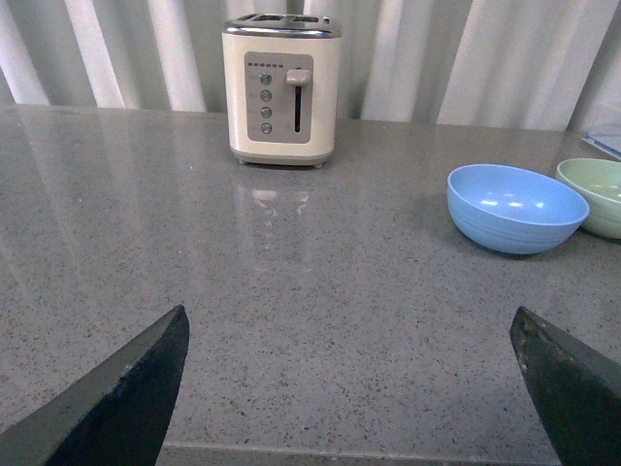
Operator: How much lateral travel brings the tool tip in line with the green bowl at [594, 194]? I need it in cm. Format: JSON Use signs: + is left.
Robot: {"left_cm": -27.8}
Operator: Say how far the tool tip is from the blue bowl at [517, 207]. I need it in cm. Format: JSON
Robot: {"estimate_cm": 40.2}
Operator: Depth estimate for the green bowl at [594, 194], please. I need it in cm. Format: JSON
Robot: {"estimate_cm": 38.7}
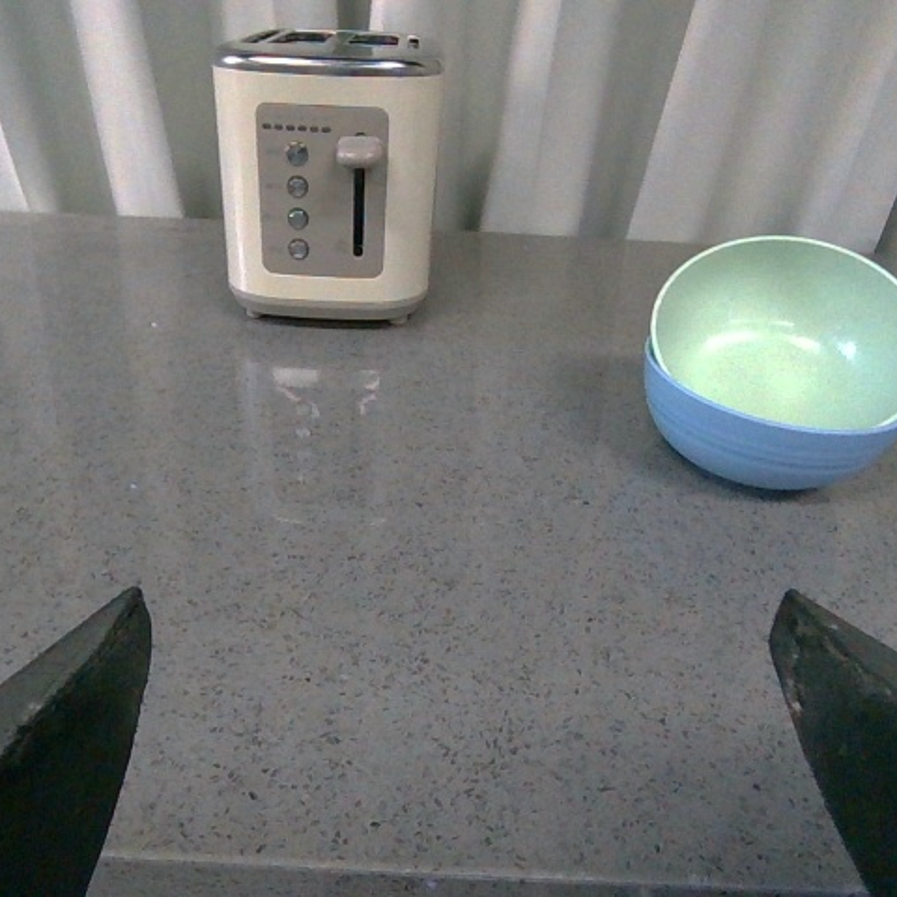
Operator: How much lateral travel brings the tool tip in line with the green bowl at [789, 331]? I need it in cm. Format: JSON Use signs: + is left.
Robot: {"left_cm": -22.3}
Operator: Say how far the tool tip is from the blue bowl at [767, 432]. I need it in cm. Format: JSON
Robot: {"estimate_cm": 29.1}
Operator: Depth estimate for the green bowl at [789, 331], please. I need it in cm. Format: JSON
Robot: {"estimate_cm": 42.3}
